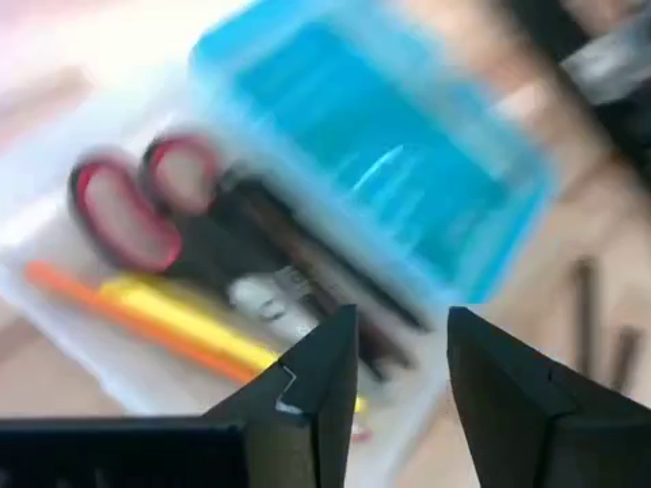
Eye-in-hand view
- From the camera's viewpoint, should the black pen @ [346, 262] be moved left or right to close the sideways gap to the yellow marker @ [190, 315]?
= left
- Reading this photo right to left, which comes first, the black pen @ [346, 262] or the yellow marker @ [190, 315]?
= the black pen
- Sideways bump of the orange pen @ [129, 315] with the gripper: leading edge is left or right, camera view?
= left
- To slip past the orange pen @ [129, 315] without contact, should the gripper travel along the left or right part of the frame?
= right
